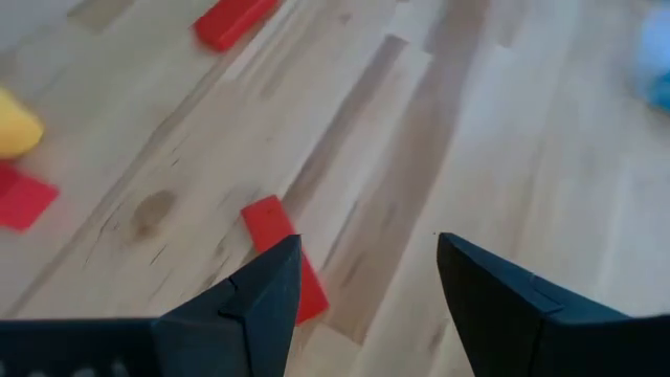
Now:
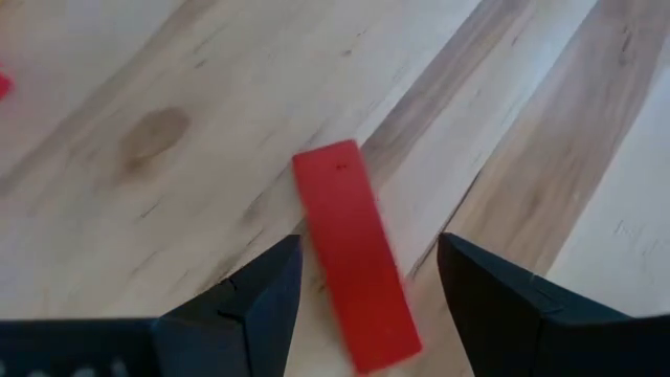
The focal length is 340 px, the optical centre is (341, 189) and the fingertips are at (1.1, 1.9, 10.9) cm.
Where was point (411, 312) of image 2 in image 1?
[322, 288]
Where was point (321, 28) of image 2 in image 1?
[252, 127]
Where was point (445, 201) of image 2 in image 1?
[336, 224]
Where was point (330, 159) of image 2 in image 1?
[263, 208]
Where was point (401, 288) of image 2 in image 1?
[314, 276]
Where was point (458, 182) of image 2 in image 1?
[342, 210]
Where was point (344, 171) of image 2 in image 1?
[272, 213]
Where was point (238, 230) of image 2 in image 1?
[213, 260]
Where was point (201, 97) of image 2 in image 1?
[181, 181]
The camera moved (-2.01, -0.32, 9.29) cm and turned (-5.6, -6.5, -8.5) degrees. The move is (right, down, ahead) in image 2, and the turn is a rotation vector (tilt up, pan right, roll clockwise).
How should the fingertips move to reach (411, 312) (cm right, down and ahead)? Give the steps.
Match in image 1: (322, 288)
Lens distortion: small
Corrected for the turn = (322, 288) rotated by (5.6, 6.5, 8.5) degrees = (349, 252)
Parallax in x = 349 - 411 = -62 px
Pixels from centre = 349 - 341 = 8 px
Depth = (focal length × move right - pixels from centre × move ahead) / parallax = (340 × (-2.01) - 8 × 9.29) / (-62) = (-683.4 - 74.32) / (-62) = -757.72 / (-62) = 12.2 cm
Right of the camera = (x - centre x) × depth / focal length = (411 - 341) × 12.2 / 340 = 2.5 cm
Down from the camera = (y - centre y) × depth / focal length = (312 - 189) × 12.2 / 340 = 4.4 cm
From the fingertips = (right, down, depth) - fingertips = (2.5, 4.4, 12.2) - (1.1, 1.9, 10.9) = (1.4, 2.5, 1.3) cm
Between the fingers? no
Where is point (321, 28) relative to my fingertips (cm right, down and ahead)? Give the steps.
Match in image 1: (252, 127)
Lens distortion: small
Corrected for the turn = (252, 127) rotated by (5.6, 6.5, 8.5) degrees = (303, 84)
Parallax in y = 84 - 28 = 56 px
Pixels from centre = 84 - 189 = -105 px
Depth = (focal length × move down - pixels from centre × move ahead) / parallax = (340 × (-0.32) - (-105) × 9.29) / 56 = (-108.8 - (-975.45)) / 56 = 866.65 / 56 = 15.5 cm
Right of the camera = (x - centre x) × depth / focal length = (321 - 341) × 15.5 / 340 = -0.9 cm
Down from the camera = (y - centre y) × depth / focal length = (28 - 189) × 15.5 / 340 = -7.3 cm
From the fingertips = (right, down, depth) - fingertips = (-0.9, -7.3, 15.5) - (1.1, 1.9, 10.9) = (-2.0, -9.2, 4.6) cm
Between the fingers? no
